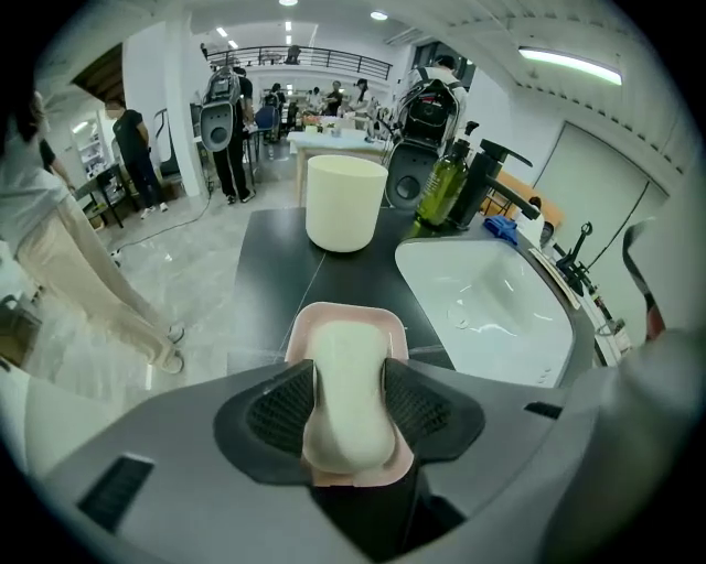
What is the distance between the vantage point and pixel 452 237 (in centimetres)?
29.2

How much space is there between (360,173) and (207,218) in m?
2.195

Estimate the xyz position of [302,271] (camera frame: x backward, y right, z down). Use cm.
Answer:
(-18.2, -5.4, -0.9)

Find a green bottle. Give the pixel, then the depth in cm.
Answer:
(441,188), 24.1 cm

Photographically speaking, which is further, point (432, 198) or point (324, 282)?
point (432, 198)

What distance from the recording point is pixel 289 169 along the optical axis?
2269mm

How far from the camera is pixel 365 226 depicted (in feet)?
0.595

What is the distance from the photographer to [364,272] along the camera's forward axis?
195 mm

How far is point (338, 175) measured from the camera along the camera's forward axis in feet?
0.433

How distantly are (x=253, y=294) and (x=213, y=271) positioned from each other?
135.7 cm

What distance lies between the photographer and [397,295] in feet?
0.596

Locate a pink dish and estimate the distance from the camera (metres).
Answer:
(332, 314), 0.142 metres

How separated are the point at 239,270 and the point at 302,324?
105mm

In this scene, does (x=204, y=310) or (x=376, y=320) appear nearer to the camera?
(x=376, y=320)

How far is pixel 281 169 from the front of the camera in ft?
7.279

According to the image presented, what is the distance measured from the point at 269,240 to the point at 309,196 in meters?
0.084

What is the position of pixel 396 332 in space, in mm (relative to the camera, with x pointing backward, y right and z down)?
(-137, 39, 46)

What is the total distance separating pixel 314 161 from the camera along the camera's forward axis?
0.148 metres

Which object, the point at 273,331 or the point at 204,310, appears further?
the point at 204,310
